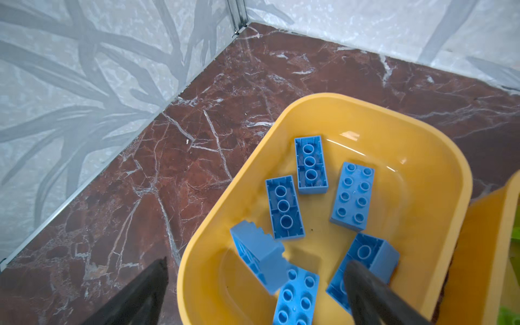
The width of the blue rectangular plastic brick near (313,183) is 3 centimeters.
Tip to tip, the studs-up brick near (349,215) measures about 7 centimeters.
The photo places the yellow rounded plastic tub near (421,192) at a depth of 18 centimeters.
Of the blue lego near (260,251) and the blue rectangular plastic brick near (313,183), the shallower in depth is the blue lego.
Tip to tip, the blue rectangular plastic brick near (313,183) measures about 7 centimeters.
